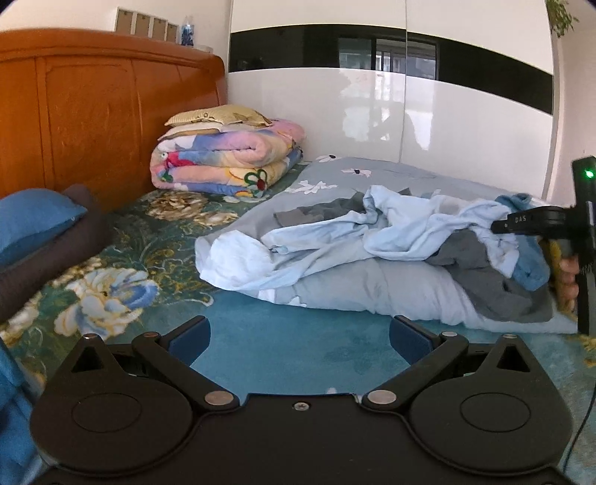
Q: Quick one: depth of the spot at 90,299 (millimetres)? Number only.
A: 355
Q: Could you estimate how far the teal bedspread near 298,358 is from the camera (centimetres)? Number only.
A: 30.1
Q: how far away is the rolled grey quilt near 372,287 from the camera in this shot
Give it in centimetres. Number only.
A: 35.0
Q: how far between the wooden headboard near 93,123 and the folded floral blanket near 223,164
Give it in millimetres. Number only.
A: 441
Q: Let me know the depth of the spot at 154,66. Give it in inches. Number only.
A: 30.0
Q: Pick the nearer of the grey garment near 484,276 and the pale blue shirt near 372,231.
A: grey garment
